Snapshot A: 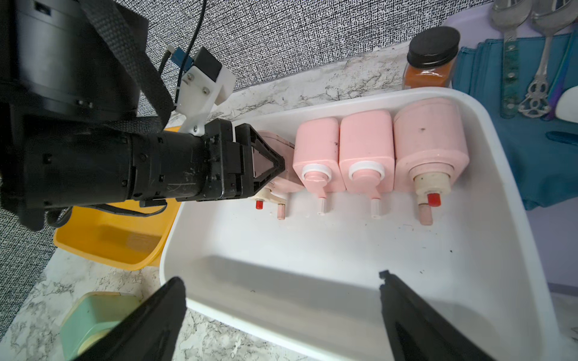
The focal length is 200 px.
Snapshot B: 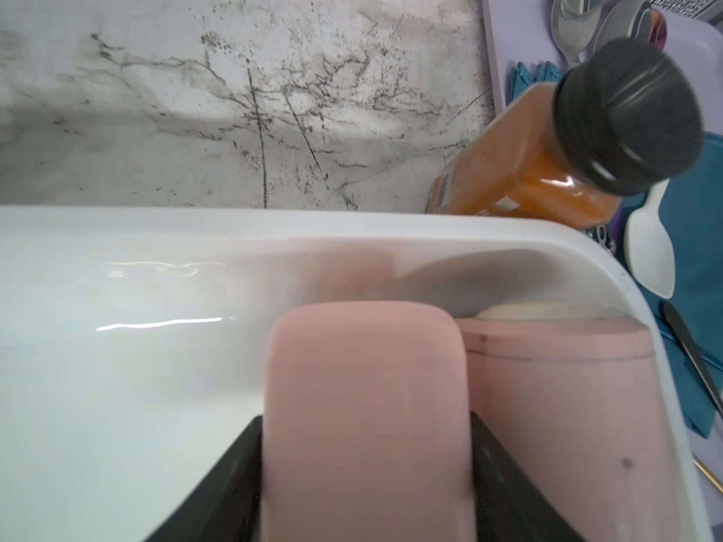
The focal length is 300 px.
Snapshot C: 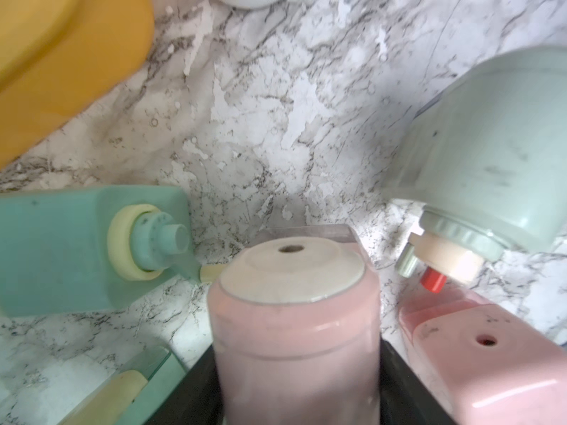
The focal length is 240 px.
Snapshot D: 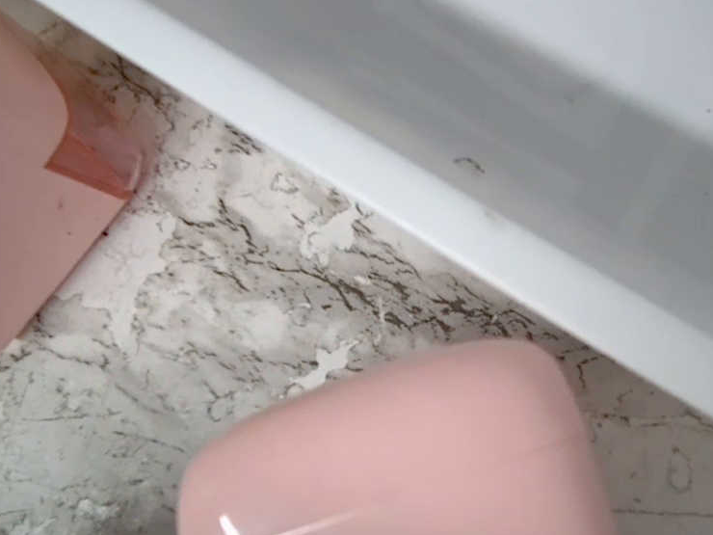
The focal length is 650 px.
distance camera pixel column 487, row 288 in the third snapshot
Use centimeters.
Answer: around 15.9 centimetres
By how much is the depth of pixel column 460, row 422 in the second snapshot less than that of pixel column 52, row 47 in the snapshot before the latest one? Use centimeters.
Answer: 3.6 centimetres
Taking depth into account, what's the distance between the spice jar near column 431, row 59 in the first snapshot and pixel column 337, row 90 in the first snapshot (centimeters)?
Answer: around 19.2 centimetres
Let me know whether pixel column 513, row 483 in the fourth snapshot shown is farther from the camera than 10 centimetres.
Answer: no
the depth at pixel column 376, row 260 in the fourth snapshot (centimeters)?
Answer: around 16.2 centimetres
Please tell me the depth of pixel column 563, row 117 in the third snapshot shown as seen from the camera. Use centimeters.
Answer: around 6.9 centimetres
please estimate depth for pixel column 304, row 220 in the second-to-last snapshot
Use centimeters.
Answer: around 16.8 centimetres
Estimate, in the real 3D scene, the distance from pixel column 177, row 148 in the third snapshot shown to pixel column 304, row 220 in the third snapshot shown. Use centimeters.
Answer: around 10.1 centimetres
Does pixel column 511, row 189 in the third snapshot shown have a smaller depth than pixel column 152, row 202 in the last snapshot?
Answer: yes
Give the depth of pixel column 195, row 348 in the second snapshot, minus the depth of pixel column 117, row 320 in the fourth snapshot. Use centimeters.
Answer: -4.1 centimetres
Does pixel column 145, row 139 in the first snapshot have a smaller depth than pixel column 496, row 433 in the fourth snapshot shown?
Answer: no
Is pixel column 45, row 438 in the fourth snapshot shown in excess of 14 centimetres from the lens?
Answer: yes
